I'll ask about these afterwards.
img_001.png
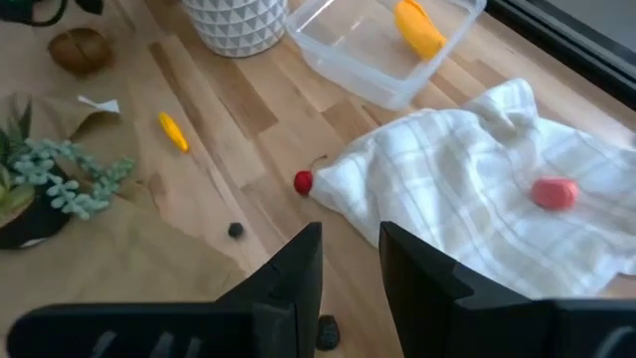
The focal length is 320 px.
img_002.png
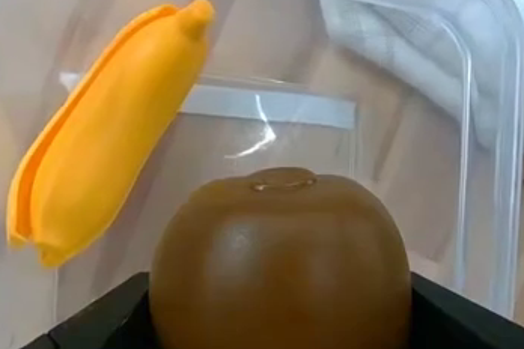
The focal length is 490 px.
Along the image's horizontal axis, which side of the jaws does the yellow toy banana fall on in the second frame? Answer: Left
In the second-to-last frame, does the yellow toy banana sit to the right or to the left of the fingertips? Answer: Right
